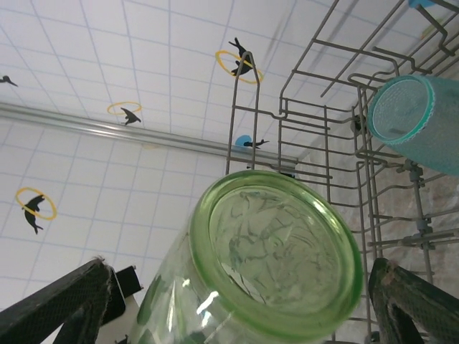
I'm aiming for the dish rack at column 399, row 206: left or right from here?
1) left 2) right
2)
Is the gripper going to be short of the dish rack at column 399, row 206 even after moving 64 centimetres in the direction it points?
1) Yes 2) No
2)
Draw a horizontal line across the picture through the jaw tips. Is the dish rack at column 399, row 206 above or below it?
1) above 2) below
1)
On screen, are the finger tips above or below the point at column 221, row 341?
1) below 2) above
2)
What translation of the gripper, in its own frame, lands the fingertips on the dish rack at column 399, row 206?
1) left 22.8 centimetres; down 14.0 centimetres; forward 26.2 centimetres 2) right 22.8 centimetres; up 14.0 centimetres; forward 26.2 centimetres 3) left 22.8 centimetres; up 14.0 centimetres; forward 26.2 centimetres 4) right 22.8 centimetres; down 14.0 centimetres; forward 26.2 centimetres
4)
